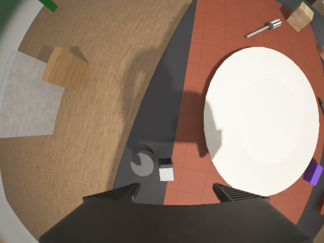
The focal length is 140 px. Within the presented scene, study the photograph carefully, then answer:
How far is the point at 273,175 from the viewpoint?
0.511 feet

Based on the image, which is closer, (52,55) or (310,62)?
(310,62)

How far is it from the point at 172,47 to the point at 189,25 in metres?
0.056

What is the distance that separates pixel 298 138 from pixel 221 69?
0.188 m

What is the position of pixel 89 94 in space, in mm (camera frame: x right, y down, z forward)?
(-742, -273, 1238)

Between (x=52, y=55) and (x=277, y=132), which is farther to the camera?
(x=52, y=55)

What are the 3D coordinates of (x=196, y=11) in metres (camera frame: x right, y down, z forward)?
(0.058, -0.205, 0.192)

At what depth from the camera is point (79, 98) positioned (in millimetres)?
1257

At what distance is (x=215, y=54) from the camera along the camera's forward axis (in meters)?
0.186

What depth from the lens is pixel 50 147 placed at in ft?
4.347

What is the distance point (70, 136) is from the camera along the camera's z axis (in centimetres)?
126.6

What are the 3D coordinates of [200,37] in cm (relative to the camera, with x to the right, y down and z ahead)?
(6.0, -13.9, 19.0)

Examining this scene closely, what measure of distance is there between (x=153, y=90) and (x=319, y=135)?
1.148 feet

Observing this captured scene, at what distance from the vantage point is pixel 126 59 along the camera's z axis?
3.896 ft

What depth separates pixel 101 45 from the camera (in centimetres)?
124.3

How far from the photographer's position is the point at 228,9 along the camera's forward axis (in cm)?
18.3

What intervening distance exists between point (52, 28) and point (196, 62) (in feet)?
9.301

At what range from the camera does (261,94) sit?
0.169 m

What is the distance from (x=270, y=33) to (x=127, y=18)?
156.2cm

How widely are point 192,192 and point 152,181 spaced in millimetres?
64
